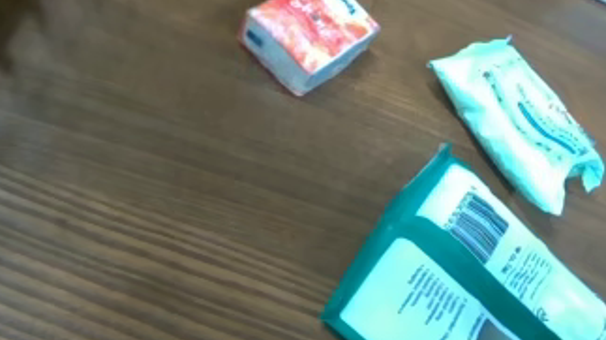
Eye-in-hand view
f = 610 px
Output the position of the packet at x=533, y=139 relative to the camera: x, y, z in centimeters, axes x right, y down, z forward. -> (15.1, -2.4, 38.6)
Locate the barcode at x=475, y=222 in 3D relative to the camera. Output x, y, z in centimeters, where the axes are x right, y down, z forward. -> (9.4, 2.3, 31.8)
